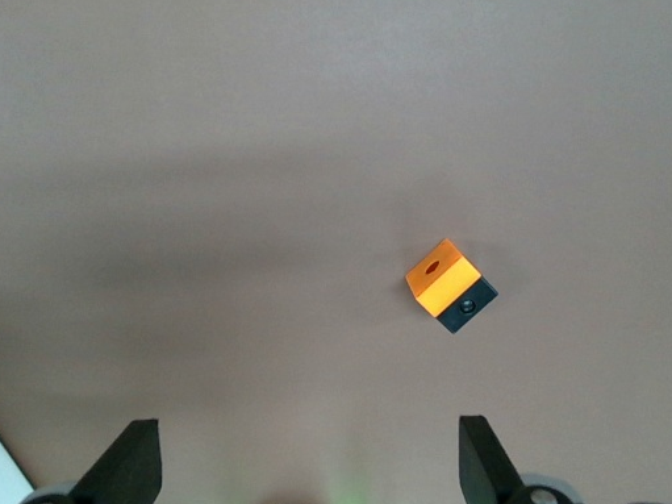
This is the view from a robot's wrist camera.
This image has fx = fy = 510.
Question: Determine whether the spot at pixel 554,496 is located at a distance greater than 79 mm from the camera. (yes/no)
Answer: Yes.

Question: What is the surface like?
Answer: Plain, smooth and greyish-beige

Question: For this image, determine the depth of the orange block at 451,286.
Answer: Roughly 568 mm.

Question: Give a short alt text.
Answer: Small orange and black block near gripper fingers

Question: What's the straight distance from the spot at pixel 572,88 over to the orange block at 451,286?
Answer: Roughly 270 mm.

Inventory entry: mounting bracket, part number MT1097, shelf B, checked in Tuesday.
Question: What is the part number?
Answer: The part number is MT1097.

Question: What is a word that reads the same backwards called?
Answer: It is called a palindrome.

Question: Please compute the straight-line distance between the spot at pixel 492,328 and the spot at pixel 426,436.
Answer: Roughly 182 mm.

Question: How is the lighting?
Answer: Soft and uneven, with blurry shadows

